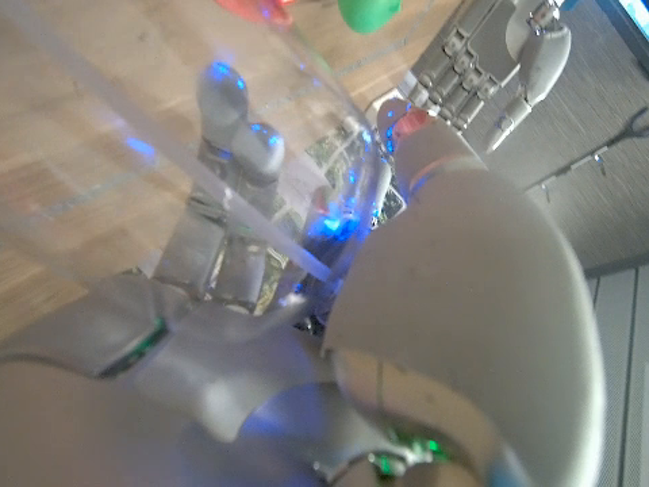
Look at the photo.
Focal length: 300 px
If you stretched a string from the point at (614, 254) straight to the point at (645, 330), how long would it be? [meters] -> Close to 0.637m.
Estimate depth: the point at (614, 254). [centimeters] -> Maybe 194.7cm.
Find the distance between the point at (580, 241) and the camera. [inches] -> The point at (580, 241) sits about 79.8in away.
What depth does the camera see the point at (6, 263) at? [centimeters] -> 31.6cm from the camera.
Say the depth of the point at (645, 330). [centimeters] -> The depth is 149.1cm.
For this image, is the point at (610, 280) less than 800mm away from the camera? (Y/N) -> N
